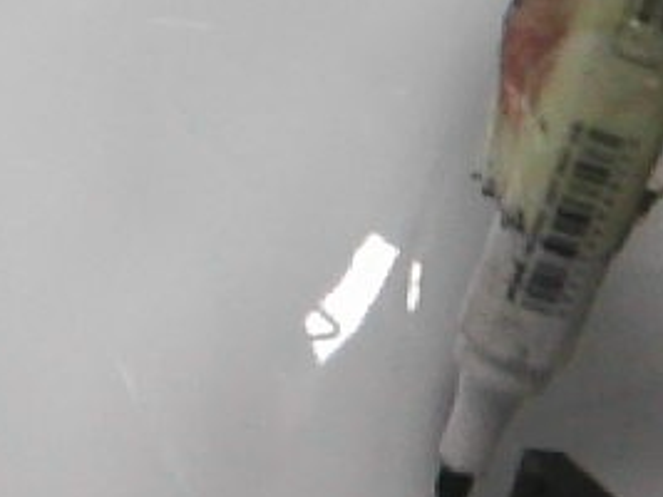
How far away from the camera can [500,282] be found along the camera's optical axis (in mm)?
155

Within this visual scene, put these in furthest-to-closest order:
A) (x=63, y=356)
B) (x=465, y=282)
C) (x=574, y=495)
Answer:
(x=465, y=282), (x=63, y=356), (x=574, y=495)

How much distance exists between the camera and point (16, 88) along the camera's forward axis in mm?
212

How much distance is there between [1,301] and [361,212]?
0.233 feet

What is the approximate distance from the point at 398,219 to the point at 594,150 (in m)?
0.09

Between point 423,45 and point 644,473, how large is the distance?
93mm

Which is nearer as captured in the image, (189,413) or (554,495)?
(554,495)

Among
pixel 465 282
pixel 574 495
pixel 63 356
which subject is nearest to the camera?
pixel 574 495

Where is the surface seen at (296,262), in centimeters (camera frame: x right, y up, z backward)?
(-0.6, -0.2, -22.2)

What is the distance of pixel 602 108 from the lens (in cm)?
14.2

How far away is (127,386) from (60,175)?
3.9cm

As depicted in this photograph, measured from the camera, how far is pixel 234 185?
0.732ft

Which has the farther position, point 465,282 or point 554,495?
point 465,282

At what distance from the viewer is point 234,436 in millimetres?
205

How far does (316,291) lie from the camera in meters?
0.22

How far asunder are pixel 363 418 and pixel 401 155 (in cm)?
5.5

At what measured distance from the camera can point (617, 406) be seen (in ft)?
0.78

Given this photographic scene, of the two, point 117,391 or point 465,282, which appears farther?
point 465,282

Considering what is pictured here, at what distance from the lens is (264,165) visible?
0.23 metres

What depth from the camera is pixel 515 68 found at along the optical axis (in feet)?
0.52

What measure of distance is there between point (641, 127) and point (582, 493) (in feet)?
0.18

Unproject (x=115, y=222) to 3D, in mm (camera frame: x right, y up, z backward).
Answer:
(-38, 4, -211)

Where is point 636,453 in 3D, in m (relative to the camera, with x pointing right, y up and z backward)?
(0.055, -0.037, -0.232)
